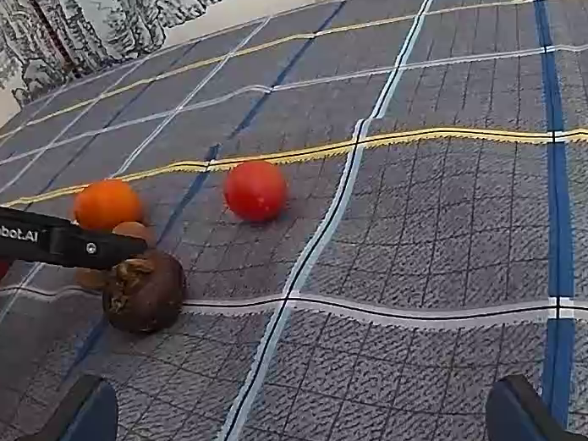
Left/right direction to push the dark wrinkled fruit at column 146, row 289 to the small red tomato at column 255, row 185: right.
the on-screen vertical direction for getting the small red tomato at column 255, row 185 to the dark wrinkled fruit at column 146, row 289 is down
